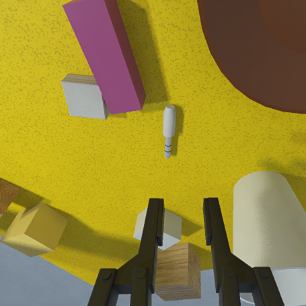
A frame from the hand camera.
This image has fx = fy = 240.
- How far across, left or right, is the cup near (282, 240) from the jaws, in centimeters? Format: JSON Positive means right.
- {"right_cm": 8.0}
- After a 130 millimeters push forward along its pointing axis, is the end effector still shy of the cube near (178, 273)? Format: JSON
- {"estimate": false}
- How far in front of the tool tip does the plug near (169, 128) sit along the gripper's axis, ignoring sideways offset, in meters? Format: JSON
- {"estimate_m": 0.092}
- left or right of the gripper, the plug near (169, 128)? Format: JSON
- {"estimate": "left"}
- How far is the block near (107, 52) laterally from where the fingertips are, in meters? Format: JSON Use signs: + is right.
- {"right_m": -0.051}
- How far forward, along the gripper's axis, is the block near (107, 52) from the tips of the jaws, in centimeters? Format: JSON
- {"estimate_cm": 7.8}
